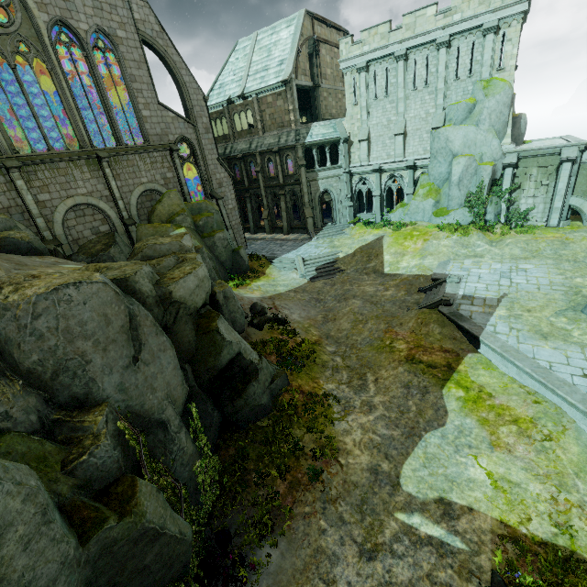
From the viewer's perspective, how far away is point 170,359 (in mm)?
8781

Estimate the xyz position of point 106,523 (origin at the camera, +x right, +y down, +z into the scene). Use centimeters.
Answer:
(-343, 422, 539)

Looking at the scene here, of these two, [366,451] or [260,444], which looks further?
[260,444]

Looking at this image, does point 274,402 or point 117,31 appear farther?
point 117,31

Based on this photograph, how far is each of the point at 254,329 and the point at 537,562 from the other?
13177 mm

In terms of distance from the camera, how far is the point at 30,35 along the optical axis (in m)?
16.4

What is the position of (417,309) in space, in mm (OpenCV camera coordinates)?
(7225, 933, 17062)

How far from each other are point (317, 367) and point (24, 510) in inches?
465

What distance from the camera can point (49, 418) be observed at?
20.9 ft

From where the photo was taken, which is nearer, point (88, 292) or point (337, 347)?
point (88, 292)

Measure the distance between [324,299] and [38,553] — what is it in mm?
18747

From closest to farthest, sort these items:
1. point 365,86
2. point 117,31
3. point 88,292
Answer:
point 88,292 → point 117,31 → point 365,86

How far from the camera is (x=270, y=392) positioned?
12.4 meters

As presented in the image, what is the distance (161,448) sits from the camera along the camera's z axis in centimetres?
821

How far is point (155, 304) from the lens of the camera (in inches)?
353

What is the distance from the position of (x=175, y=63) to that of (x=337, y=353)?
83.3 feet

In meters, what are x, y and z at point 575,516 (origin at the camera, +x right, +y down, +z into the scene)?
(7.51, 5.95, 7.82)

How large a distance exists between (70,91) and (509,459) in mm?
28487

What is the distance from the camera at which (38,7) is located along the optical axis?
16453mm

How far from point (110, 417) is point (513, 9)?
32632 mm

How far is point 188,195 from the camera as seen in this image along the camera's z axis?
25141 mm

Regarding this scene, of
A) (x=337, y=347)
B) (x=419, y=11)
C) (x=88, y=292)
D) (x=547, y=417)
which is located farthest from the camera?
(x=419, y=11)

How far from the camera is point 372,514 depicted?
8914mm
